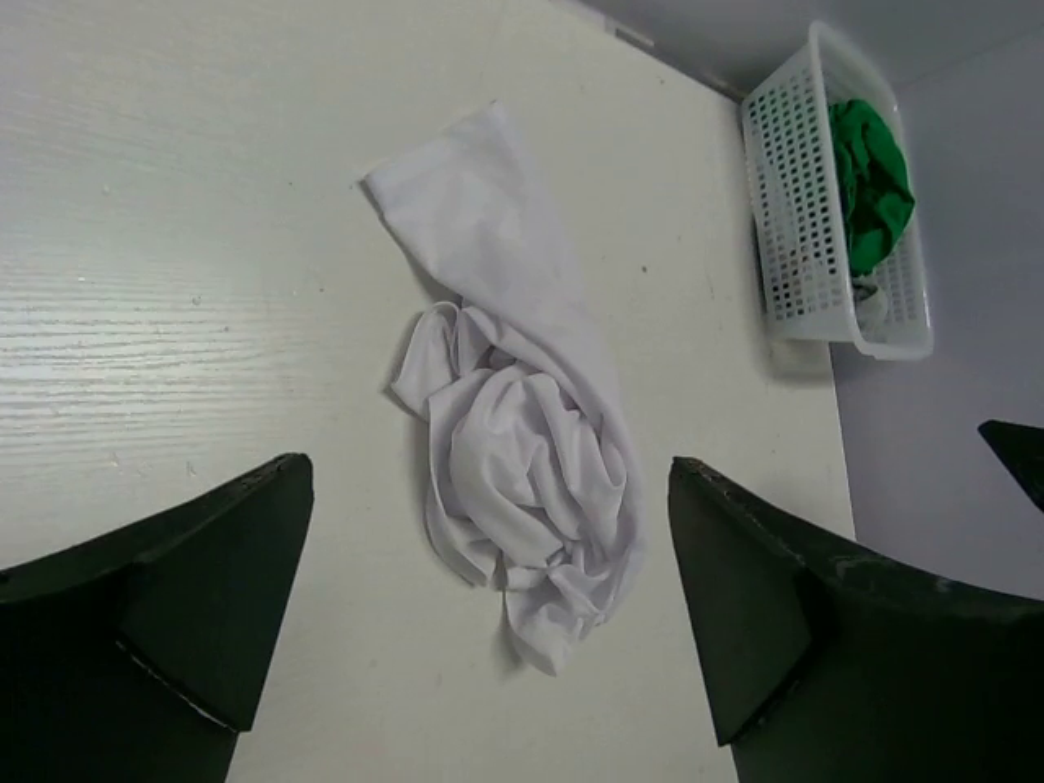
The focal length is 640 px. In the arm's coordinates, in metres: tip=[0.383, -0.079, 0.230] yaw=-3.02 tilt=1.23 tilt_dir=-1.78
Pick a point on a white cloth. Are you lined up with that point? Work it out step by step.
White cloth: at (534, 496)
Where the gripper would land, going straight down: (199, 504)
Gap right in the picture ≈ 0.172 m
Gap up in the picture ≈ 0.008 m
Picture right, in the arm's axes = (cos(yaw), sin(yaw)) = (cos(-3.02), sin(-3.02)) = (-0.993, -0.121)
Picture up, in the arm's axes = (-sin(yaw), cos(yaw)) = (0.121, -0.993)
Move = gap right × picture right + gap up × picture up = 0.172 × (-0.993, -0.121) + 0.008 × (0.121, -0.993) = (-0.170, -0.029) m
Goal = tip + move = (0.383, -0.079) + (-0.170, -0.029) = (0.213, -0.108) m
Length of the move = √((-0.170)² + (-0.029)²) = 0.172 m
Lined up (within 0.02 m)? 0.172 ≥ 0.02, so no
